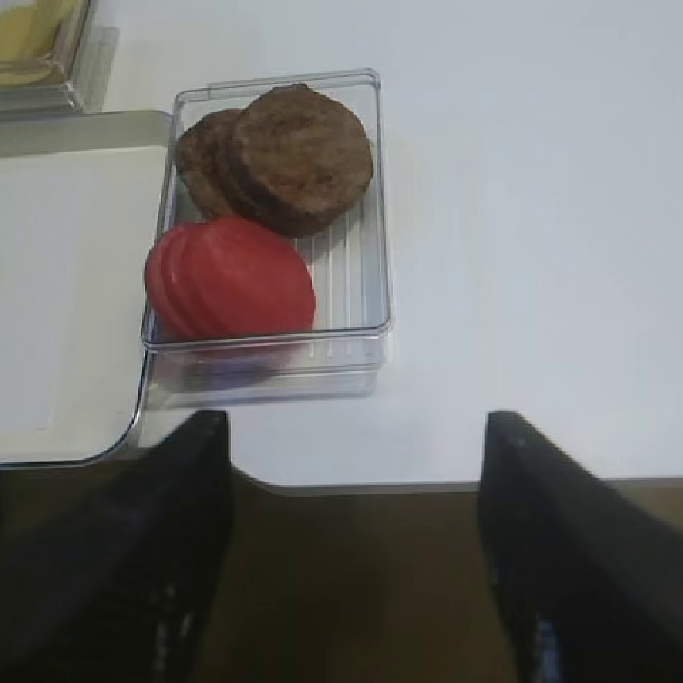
Query: Say whether the arm needs to shift left or right to align with the brown patty located at <198, 145>.
A: left
B: right
Result: A
Query: fingertips—the red tomato slice located at <251, 288> distance?
A: 265 millimetres
B: 126 millimetres
Result: A
